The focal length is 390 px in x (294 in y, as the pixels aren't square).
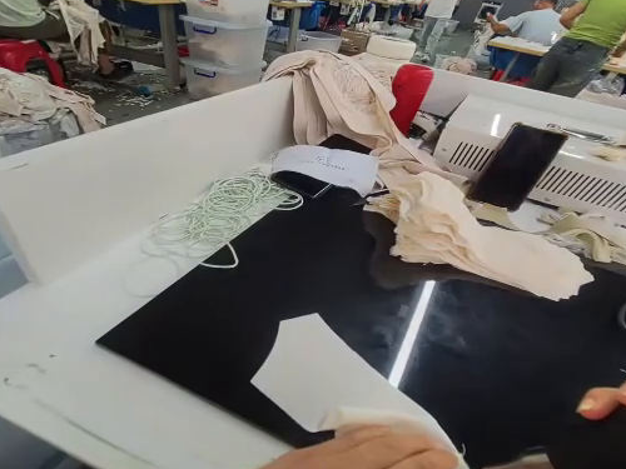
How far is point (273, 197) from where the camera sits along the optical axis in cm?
48.7

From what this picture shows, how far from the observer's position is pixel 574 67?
216.7 centimetres

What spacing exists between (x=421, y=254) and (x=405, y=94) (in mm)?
423

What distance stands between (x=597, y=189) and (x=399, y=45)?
1.624ft

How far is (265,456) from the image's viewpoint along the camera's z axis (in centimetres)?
26.0

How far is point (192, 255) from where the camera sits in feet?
1.30

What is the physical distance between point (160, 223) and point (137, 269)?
8.2cm

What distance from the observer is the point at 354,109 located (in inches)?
21.79

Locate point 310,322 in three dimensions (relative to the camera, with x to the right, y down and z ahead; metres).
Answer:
(-0.002, 0.096, 0.332)

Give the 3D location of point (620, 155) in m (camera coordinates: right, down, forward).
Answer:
(0.448, -0.154, 0.555)

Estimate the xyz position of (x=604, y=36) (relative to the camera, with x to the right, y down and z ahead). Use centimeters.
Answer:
(166.1, -150.1, 209.4)

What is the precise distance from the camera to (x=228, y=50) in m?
2.22

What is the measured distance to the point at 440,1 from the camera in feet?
13.74

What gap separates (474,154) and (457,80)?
0.950 feet

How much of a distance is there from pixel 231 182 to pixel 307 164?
109 millimetres

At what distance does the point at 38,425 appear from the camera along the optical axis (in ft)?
0.83

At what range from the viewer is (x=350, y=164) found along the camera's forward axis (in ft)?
1.72
